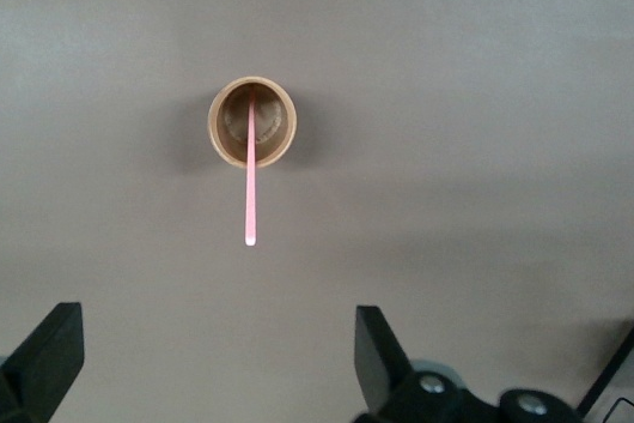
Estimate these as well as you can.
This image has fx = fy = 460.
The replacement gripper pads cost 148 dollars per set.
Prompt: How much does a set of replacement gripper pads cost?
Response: 148 dollars

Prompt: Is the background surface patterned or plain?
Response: Plain, with no bold pattern

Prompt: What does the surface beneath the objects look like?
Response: Plain, greyish and flat

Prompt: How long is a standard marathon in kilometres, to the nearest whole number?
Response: 42 kilometres

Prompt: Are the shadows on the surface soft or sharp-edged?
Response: Soft

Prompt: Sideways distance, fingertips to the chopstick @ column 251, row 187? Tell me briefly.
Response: About 11 mm right.

